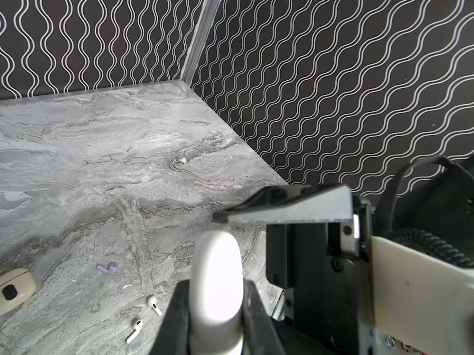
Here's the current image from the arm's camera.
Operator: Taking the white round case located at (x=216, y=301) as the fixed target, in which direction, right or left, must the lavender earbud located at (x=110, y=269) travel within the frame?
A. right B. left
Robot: A
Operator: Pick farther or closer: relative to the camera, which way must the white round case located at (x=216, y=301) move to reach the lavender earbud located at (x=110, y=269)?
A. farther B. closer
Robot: A
